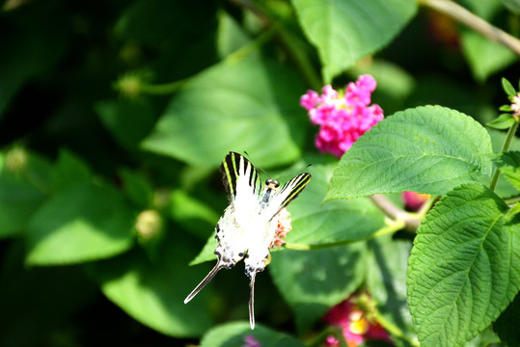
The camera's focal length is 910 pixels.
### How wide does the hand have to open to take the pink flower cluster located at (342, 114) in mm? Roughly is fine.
32 mm

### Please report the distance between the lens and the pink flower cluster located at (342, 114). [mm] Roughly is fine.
356 mm

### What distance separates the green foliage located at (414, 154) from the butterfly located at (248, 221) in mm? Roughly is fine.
62 mm

